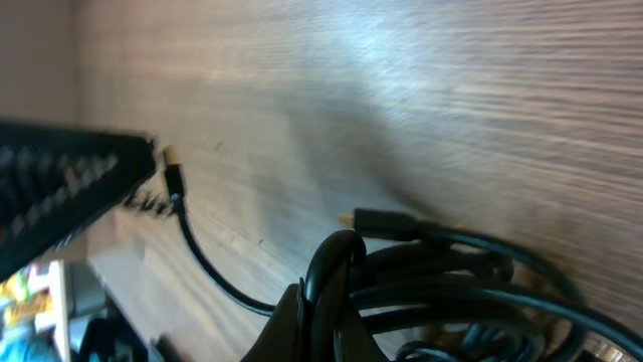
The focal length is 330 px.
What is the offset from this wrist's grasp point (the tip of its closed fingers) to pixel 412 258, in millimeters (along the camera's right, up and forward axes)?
(37, 4, 31)

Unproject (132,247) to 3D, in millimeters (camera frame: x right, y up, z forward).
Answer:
(-290, -105, 504)

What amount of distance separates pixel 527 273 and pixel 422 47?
0.393 ft

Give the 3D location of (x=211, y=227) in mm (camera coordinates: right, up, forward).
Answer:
(-109, -48, 331)

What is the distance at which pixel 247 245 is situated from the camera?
11.47 inches

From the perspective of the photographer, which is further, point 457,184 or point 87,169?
point 457,184

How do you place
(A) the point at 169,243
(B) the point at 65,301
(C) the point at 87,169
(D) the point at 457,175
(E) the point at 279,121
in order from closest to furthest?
(C) the point at 87,169 → (D) the point at 457,175 → (E) the point at 279,121 → (A) the point at 169,243 → (B) the point at 65,301

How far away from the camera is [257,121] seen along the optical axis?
0.264m

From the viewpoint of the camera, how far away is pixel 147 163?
0.438 ft

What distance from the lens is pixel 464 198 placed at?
0.529 feet

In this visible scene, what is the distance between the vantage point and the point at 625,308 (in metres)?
0.125

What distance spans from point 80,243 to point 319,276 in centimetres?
81.2

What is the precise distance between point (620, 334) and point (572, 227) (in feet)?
0.131

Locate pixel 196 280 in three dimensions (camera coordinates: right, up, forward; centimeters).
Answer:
(-13.7, -11.2, 36.6)

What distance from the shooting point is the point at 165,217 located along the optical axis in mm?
406

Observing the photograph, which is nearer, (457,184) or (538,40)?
(538,40)

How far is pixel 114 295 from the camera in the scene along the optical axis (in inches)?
23.69

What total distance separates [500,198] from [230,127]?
223 mm

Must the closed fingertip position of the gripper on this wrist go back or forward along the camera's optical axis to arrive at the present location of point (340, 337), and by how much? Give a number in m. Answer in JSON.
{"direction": "back", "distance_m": 0.032}

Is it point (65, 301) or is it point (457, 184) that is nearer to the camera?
point (457, 184)

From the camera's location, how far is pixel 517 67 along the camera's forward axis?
0.462ft

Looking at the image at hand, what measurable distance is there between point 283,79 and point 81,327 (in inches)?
94.40

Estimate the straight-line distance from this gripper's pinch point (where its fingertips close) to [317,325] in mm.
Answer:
21

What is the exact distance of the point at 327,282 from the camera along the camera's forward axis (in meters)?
0.084

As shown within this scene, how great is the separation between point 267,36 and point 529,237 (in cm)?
21.6

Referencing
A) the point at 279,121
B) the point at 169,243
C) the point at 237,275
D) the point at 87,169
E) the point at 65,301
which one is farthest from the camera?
the point at 65,301

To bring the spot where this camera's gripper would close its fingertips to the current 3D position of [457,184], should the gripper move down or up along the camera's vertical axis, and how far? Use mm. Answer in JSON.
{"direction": "up", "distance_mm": 33}
